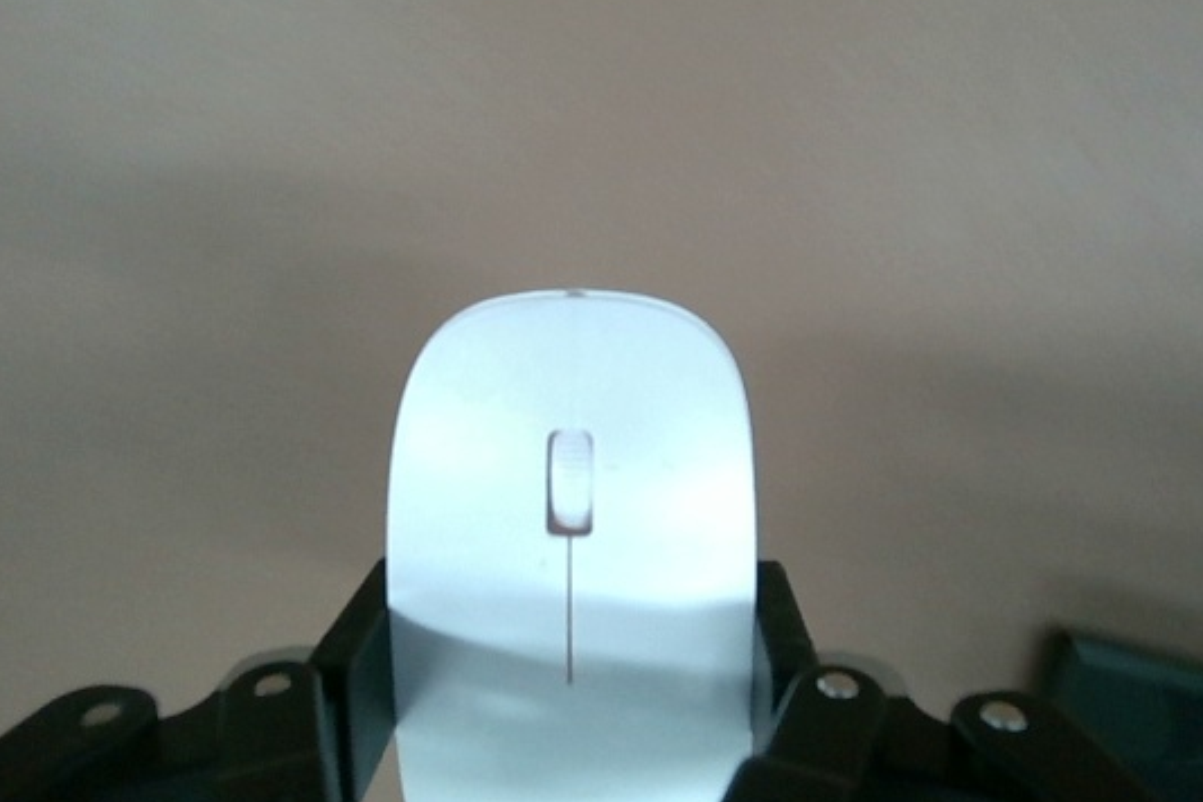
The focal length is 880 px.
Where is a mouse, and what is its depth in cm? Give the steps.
Location: (573, 485)
Endpoints: (388, 560), (755, 560)
Size in the image = 755 - 388 = 367 px
Physical size: about 5.6 cm
Distance from the camera = focal length * physical size / size in the image = 880 * 5.6 / 367 = 13.4 cm
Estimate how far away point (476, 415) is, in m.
0.131
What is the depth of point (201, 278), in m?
0.307
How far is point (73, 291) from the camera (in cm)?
30.9
